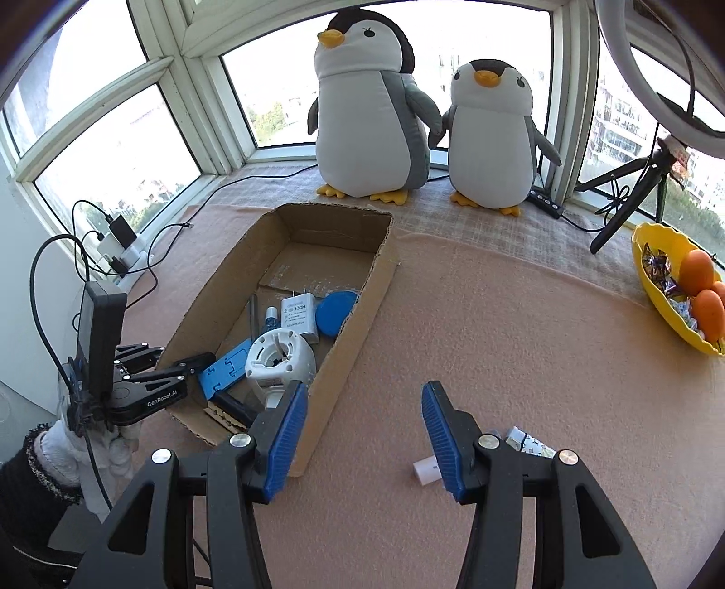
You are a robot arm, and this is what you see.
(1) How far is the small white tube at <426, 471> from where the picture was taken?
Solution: 18.2 centimetres.
